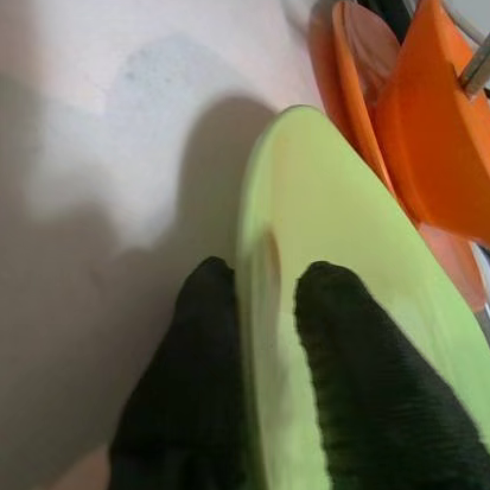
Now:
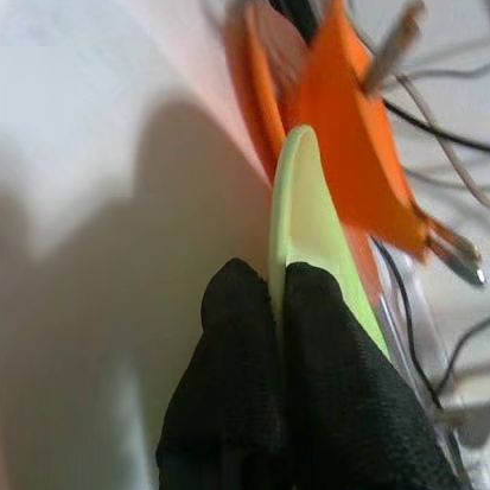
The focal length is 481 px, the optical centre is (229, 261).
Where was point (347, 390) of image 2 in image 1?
on the gripper
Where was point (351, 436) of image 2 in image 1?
on the gripper
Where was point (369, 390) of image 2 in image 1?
on the gripper
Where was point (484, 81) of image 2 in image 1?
out of view
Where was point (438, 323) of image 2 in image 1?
out of view
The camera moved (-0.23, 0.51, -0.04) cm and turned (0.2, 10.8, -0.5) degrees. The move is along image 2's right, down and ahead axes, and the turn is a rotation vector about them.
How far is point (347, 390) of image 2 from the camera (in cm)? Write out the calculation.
Same point in image 1: it moves with the camera, so can't triangulate
Depth by eye ~ 6.2 cm
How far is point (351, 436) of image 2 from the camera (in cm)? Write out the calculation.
Same point in image 1: it moves with the camera, so can't triangulate
Depth by eye ~ 5.8 cm
